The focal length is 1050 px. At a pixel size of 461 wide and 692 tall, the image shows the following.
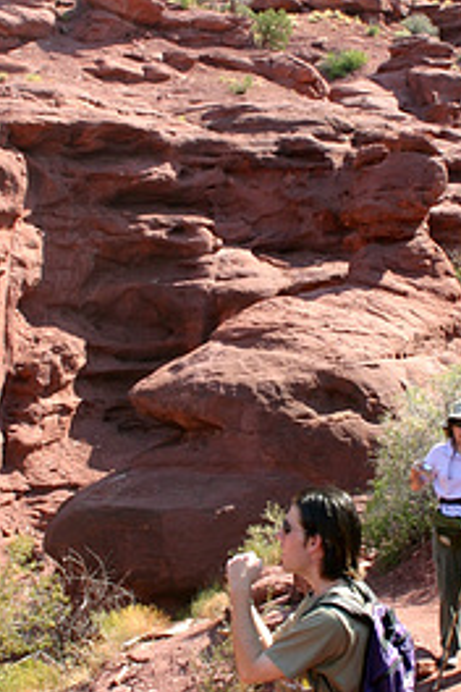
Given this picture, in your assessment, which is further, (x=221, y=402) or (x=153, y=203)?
(x=153, y=203)

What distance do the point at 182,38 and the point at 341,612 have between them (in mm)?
20191

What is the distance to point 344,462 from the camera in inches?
415

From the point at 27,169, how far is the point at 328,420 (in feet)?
20.7

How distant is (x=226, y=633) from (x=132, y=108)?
11.0 metres

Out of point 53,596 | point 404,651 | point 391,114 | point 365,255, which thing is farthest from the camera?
point 391,114

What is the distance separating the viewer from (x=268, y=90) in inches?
767

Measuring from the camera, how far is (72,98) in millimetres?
16210

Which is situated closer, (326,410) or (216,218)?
(326,410)

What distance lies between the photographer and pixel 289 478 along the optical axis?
34.9 ft

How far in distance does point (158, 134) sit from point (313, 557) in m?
13.2

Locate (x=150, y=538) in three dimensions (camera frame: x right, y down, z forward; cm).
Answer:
(-81, 196, 1083)

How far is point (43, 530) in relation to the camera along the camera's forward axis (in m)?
13.2

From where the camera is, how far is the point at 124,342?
1484 cm

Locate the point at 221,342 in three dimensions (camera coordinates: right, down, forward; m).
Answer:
(-0.10, -0.05, 12.26)

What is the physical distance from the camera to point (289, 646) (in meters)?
3.04

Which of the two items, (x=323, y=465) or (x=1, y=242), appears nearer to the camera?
(x=323, y=465)

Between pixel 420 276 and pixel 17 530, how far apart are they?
6182 millimetres

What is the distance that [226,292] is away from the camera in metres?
14.6

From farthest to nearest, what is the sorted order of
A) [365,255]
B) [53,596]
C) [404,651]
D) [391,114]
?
[391,114] > [365,255] > [53,596] > [404,651]

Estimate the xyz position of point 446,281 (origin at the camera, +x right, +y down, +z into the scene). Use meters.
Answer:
(2.96, -0.88, 14.24)

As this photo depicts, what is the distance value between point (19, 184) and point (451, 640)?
9.77 meters

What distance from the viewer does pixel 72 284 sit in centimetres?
1477
